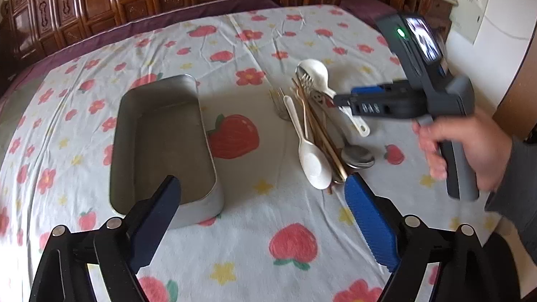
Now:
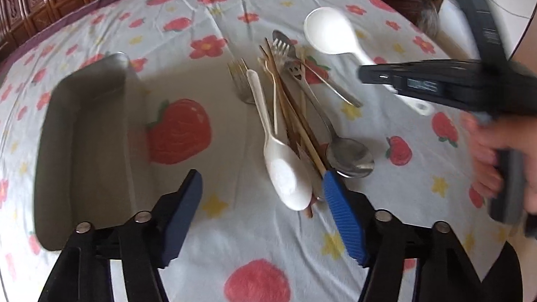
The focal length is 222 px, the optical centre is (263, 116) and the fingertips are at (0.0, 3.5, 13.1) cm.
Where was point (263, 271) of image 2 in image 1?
[298, 232]
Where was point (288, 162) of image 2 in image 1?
[315, 156]
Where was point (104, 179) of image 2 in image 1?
[170, 169]
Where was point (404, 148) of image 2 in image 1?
[397, 153]
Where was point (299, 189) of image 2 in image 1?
[322, 175]
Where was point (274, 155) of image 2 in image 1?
[306, 152]
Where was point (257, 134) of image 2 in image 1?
[292, 140]
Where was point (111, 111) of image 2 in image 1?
[173, 120]
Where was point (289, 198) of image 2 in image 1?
[315, 181]
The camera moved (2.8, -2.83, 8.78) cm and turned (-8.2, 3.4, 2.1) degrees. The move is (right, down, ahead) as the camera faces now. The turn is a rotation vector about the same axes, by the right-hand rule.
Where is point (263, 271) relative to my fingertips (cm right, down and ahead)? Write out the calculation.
In image 1: (298, 232)
Lens distortion: too large to triangulate
Depth ~ 14.0 cm
Right of the camera ~ 0.0 cm
Down from the camera ~ 11.9 cm
From the fingertips = (right, down, depth) - fingertips = (0.0, 11.9, 14.0) - (0.0, 3.5, 13.1) = (0.0, 8.4, 0.9) cm
Between the fingers? no
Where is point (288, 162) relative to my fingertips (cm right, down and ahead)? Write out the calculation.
In image 1: (315, 156)
Lens distortion: small
Without the rotation = (315, 156) rotated by (8.2, -3.4, -2.1) degrees = (301, 122)
Disparity in y = 122 - 162 = -40 px
Pixels from centre = 122 - 116 = 6 px
Depth = (focal length * move down - pixels from centre * move ahead) / disparity = (222 * (-2.83) - 6 * 8.78) / (-40) = (-628.26 - 52.68) / (-40) = -680.94 / (-40) = 17.0 cm
Right of the camera = (x - centre x) * depth / focal length = (288 - 263) * 17.0 / 222 = 1.9 cm
Down from the camera = (y - centre y) * depth / focal length = (162 - 116) * 17.0 / 222 = 3.5 cm
From the fingertips = (right, down, depth) - fingertips = (1.9, 3.5, 17.0) - (0.0, 3.5, 13.1) = (1.9, 0.0, 3.9) cm
Between the fingers? no
